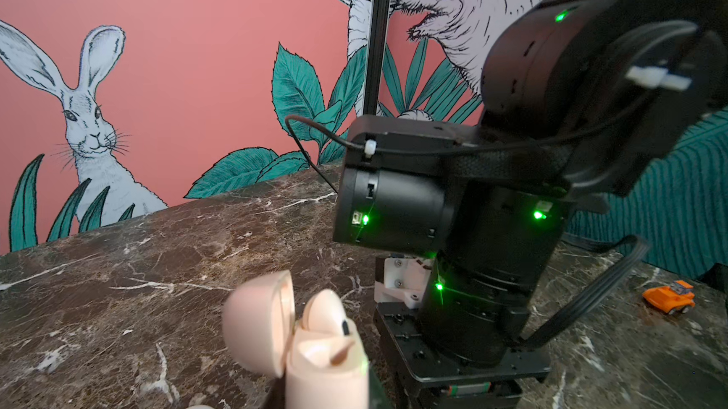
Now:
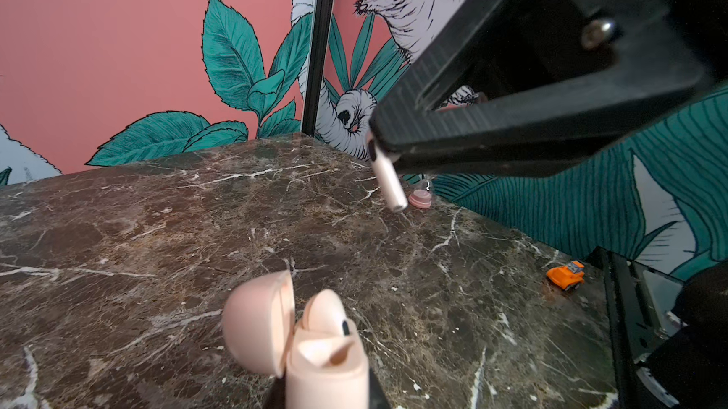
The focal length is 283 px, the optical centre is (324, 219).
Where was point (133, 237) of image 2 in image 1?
[224, 258]
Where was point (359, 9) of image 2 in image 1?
[412, 36]
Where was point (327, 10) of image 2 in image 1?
[380, 41]
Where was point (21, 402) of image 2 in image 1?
[158, 385]
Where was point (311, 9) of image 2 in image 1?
[365, 42]
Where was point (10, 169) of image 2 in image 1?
[134, 205]
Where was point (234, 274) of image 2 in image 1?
[306, 290]
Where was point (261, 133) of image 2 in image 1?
[322, 159]
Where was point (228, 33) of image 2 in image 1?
[293, 76]
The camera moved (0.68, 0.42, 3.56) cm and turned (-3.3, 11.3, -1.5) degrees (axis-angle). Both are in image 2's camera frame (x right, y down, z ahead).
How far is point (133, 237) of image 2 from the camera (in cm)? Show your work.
In image 1: (224, 258)
Lens distortion: small
Corrected for the turn = (224, 258) rotated by (3.3, -11.3, 1.5) degrees = (156, 241)
Disparity in x = 156 - 133 = 23 px
Pixels from centre = 156 - 324 = -168 px
Depth = (focal length * move right - pixels from centre * move ahead) / disparity = (283 * 0.68 - (-168) * 3.56) / 23 = (192.44 - (-598.08)) / 23 = 790.52 / 23 = 34.4 cm
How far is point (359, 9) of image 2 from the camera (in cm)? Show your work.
In image 1: (412, 36)
Lens distortion: small, but non-square pixels can throw off triangulation
Depth ≈ 68.2 cm
